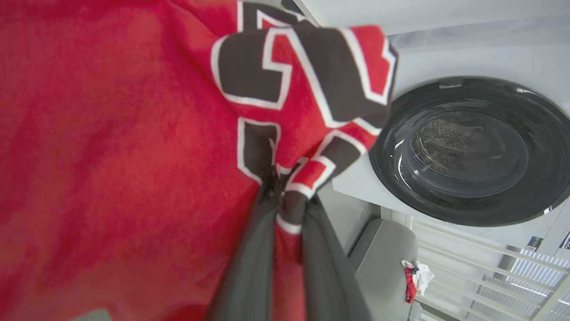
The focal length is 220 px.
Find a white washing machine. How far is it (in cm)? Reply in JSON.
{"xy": [466, 165], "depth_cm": 58.8}
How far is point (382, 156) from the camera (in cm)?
67.2
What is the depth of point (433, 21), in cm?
57.0
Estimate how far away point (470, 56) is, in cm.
48.8
